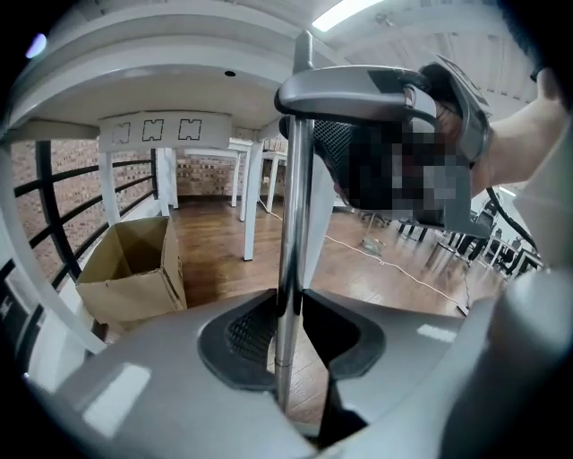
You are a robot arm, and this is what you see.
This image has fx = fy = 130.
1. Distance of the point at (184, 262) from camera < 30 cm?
no
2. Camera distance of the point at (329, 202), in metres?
0.252 m
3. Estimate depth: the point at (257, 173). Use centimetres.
63.3 cm
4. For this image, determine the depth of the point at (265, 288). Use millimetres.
657 mm
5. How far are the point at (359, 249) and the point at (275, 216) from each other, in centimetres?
100.1 cm
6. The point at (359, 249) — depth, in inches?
47.8 in
